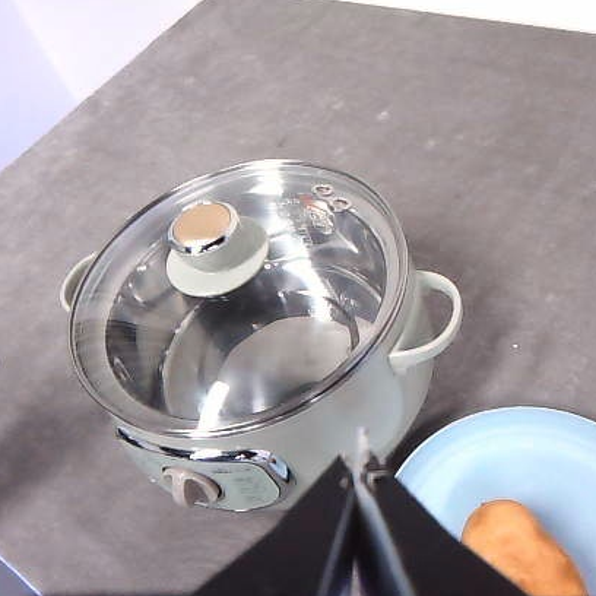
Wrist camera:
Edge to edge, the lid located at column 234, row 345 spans 23.8 cm.
